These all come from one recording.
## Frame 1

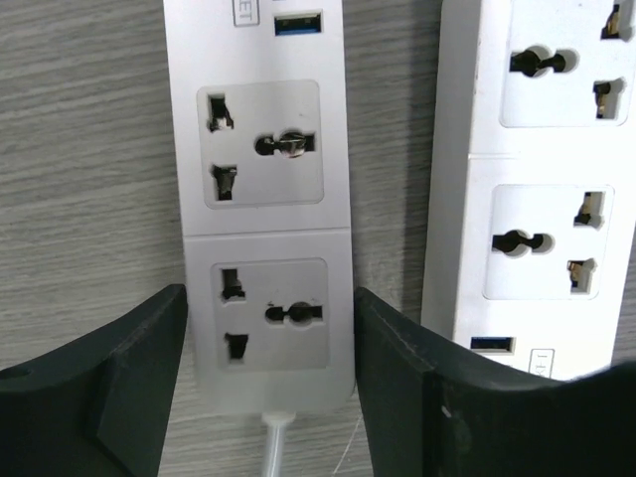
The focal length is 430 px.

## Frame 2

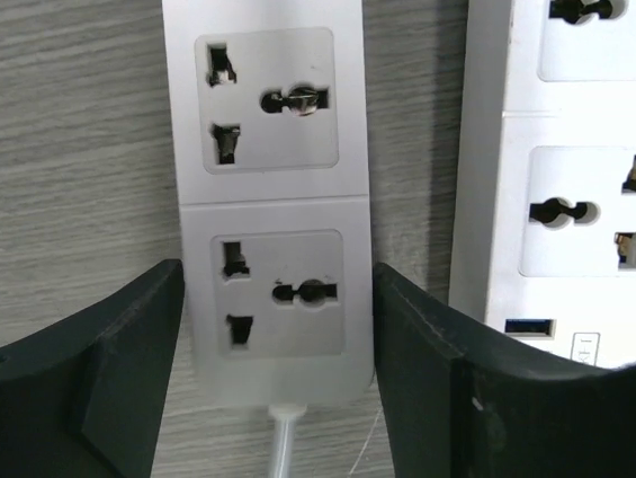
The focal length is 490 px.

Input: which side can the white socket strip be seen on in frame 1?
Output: right
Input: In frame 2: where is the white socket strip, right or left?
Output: right
